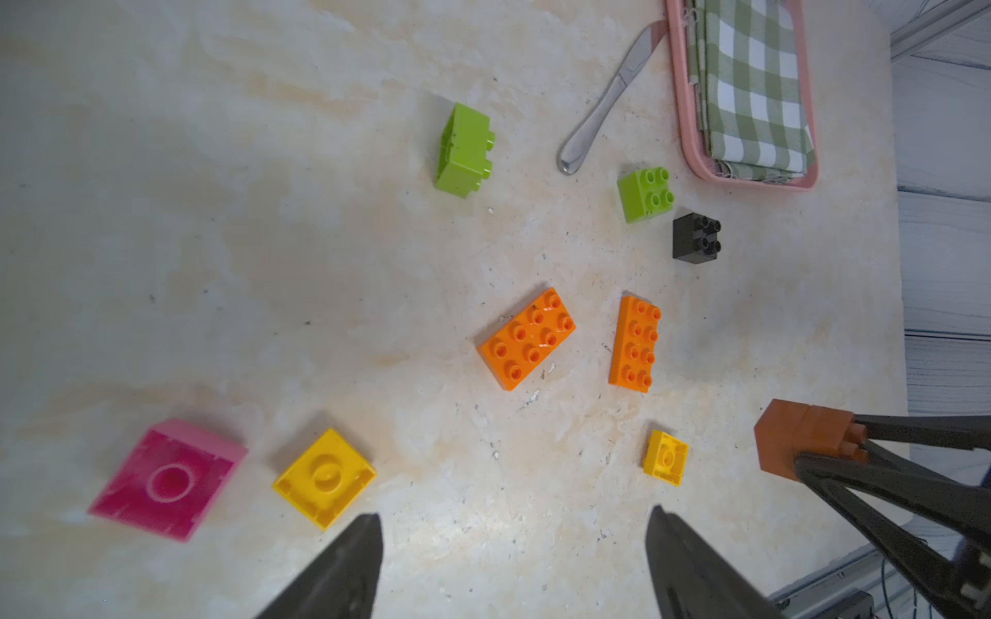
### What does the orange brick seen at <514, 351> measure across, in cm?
Maybe 3.2 cm.

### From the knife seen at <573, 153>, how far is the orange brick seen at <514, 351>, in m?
I'd say 0.142 m.

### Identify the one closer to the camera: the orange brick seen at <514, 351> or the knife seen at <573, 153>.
The closer one is the orange brick.

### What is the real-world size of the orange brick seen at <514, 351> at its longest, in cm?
Roughly 6.3 cm at its longest.

